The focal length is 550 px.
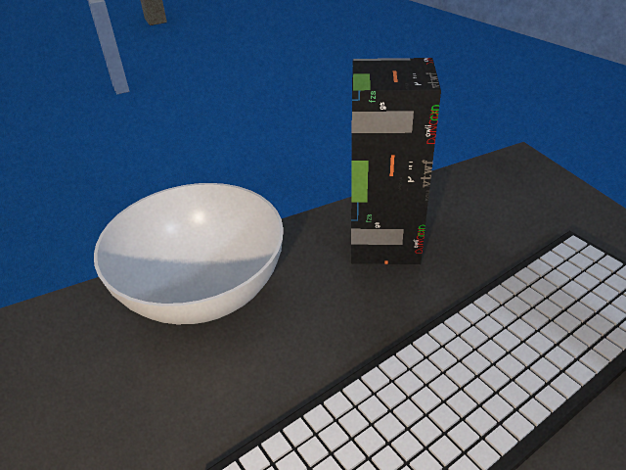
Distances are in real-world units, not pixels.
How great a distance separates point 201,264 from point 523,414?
1.093ft

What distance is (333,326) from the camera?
507 millimetres

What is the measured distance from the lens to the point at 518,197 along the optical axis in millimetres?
645

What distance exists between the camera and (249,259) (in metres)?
0.563

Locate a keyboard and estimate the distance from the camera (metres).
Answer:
(469,377), 0.439 metres

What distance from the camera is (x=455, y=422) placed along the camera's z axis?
1.352 ft

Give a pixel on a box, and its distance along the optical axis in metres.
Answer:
(391, 157), 0.483 metres

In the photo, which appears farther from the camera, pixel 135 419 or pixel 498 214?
pixel 498 214

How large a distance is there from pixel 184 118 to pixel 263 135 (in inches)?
16.30

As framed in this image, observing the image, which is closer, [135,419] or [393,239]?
[135,419]

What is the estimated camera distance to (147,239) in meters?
0.565

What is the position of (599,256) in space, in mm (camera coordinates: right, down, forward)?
(281, 21, 540)

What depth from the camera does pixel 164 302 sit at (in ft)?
1.746

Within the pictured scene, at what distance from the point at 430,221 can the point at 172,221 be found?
28.3cm

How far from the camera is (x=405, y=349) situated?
0.463 m

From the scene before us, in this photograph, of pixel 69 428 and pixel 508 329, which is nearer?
pixel 69 428

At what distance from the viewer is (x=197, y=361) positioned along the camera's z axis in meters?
0.483

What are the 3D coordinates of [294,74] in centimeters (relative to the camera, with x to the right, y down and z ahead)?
(-9.3, -82.1, 282.7)

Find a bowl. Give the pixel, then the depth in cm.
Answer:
(190, 252), 58.2 cm

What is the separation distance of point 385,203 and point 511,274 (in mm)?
140
